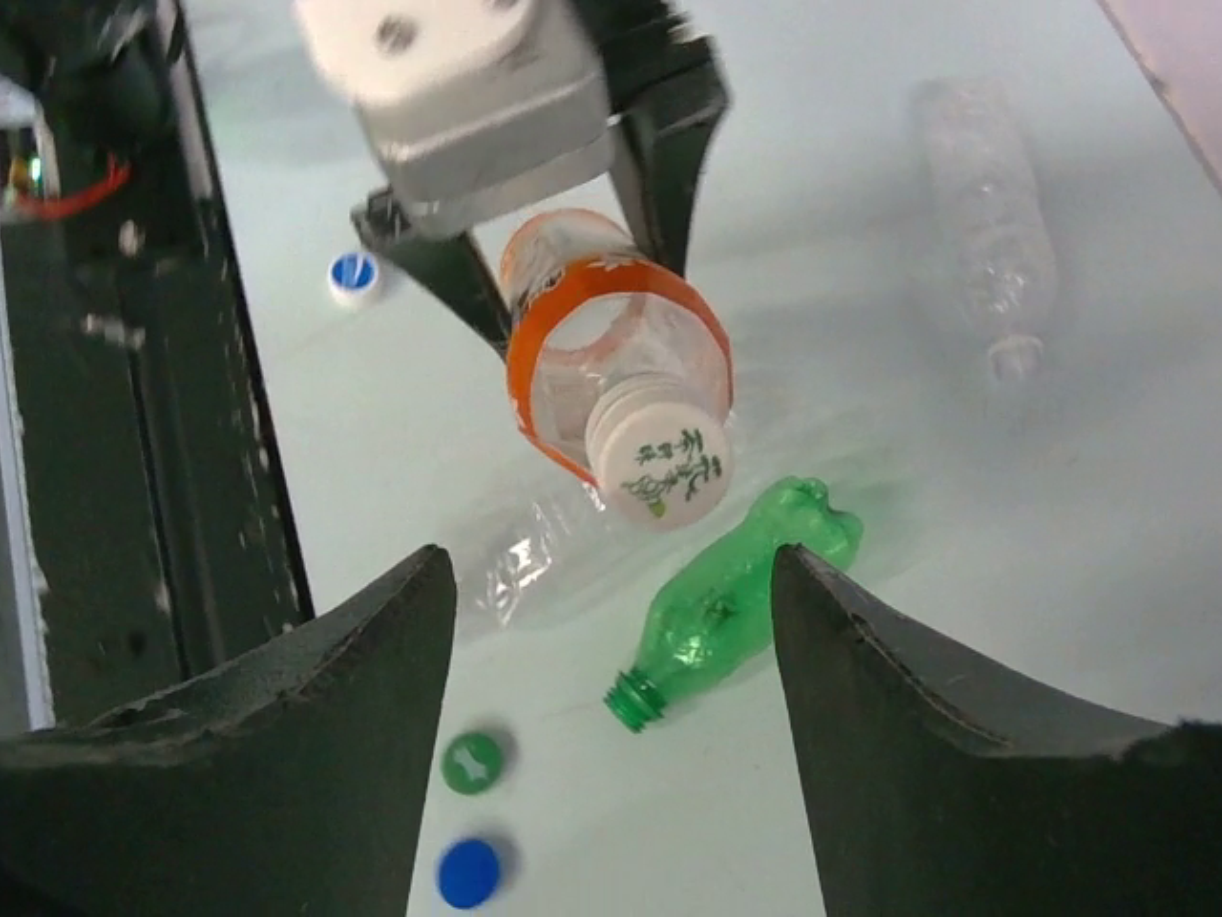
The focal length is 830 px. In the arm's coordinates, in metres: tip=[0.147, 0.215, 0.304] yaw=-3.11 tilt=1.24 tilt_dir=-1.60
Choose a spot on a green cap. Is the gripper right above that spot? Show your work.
Green cap: pixel (474, 759)
Where the gripper would land: (529, 692)
Error right in the image: about -0.027 m
Error up in the image: about -0.033 m
Image right, in the arm's axes = (cos(yaw), sin(yaw)) = (cos(-3.11), sin(-3.11)) = (-1.000, -0.032)
Image up, in the arm's axes = (-sin(yaw), cos(yaw)) = (0.032, -1.000)
Move = error right * image right + error up * image up = -0.027 * (-1.000, -0.032) + (-0.033) * (0.032, -1.000) = (0.026, 0.034) m
New position = tip + move = (0.147, 0.215) + (0.026, 0.034) = (0.173, 0.249) m
Distance to move = sqrt(0.026^2 + 0.034^2) = 0.043 m
Lined up (within 0.02 m)? 0.043 >= 0.02, so no
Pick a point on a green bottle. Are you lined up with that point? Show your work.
Green bottle: pixel (705, 631)
Where the gripper would land: (529, 692)
Error right in the image: about 0.085 m
Error up in the image: about 0.026 m
Image right, in the arm's axes = (cos(yaw), sin(yaw)) = (cos(-3.11), sin(-3.11)) = (-1.000, -0.032)
Image up, in the arm's axes = (-sin(yaw), cos(yaw)) = (0.032, -1.000)
Move = error right * image right + error up * image up = 0.085 * (-1.000, -0.032) + 0.026 * (0.032, -1.000) = (-0.084, -0.029) m
New position = tip + move = (0.147, 0.215) + (-0.084, -0.029) = (0.063, 0.186) m
Distance to move = sqrt((-0.084)^2 + (-0.029)^2) = 0.089 m
Lined up (within 0.02 m)? 0.089 >= 0.02, so no
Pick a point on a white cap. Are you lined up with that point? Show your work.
White cap: pixel (655, 438)
Where the gripper would land: (529, 692)
Error right in the image: about 0.011 m
Error up in the image: about 0.027 m
Image right, in the arm's axes = (cos(yaw), sin(yaw)) = (cos(-3.11), sin(-3.11)) = (-1.000, -0.032)
Image up, in the arm's axes = (-sin(yaw), cos(yaw)) = (0.032, -1.000)
Move = error right * image right + error up * image up = 0.011 * (-1.000, -0.032) + 0.027 * (0.032, -1.000) = (-0.010, -0.027) m
New position = tip + move = (0.147, 0.215) + (-0.010, -0.027) = (0.137, 0.188) m
Distance to move = sqrt((-0.010)^2 + (-0.027)^2) = 0.029 m
Lined up (within 0.02 m)? 0.029 >= 0.02, so no
